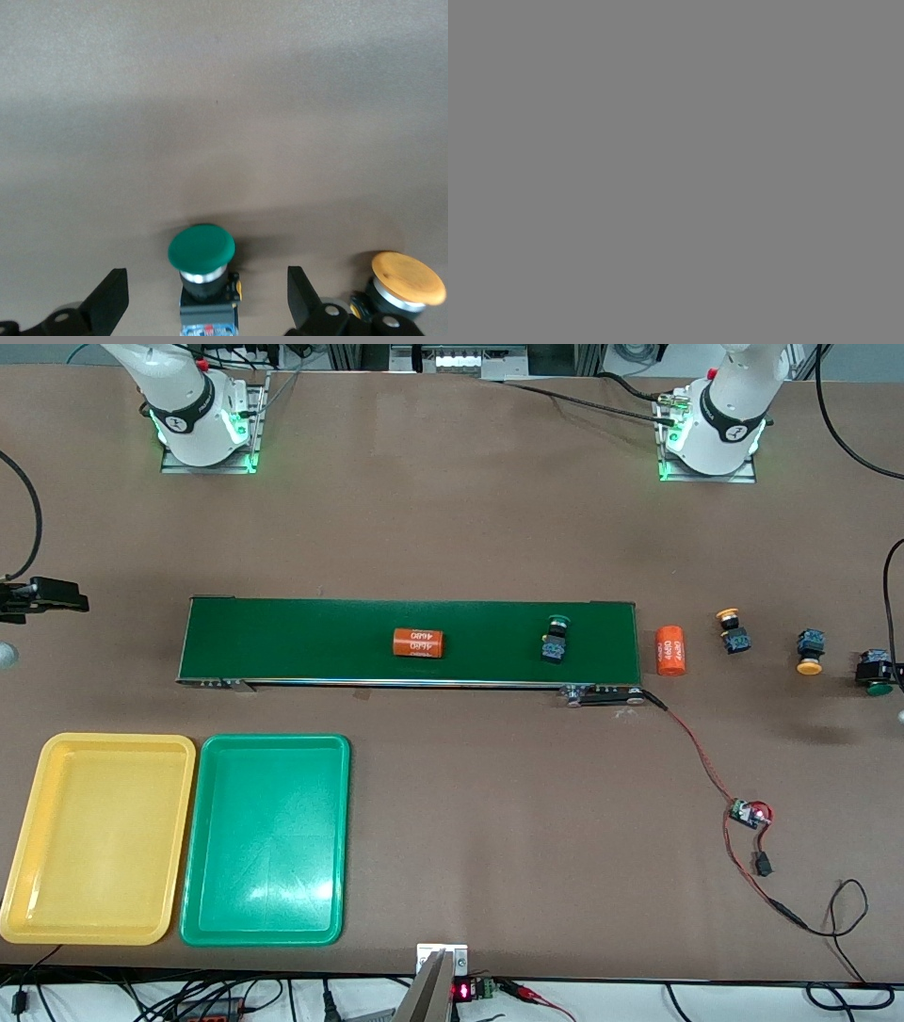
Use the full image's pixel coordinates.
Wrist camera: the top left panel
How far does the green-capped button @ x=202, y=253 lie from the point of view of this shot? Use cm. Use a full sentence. In this image, the depth of the green-capped button @ x=202, y=253 is roughly 15.4 cm.
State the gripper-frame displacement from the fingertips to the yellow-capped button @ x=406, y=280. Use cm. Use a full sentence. Getting the fingertips onto the yellow-capped button @ x=406, y=280 requires moving 11.7 cm to the right, 0.2 cm down and 0.5 cm back.
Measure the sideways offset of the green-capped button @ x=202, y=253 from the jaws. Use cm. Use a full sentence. The sideways correction needed to align the end effector with the green-capped button @ x=202, y=253 is 0.3 cm to the left.
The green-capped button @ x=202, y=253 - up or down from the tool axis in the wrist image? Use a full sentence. To line up on the green-capped button @ x=202, y=253, the camera view shows the gripper should go up.
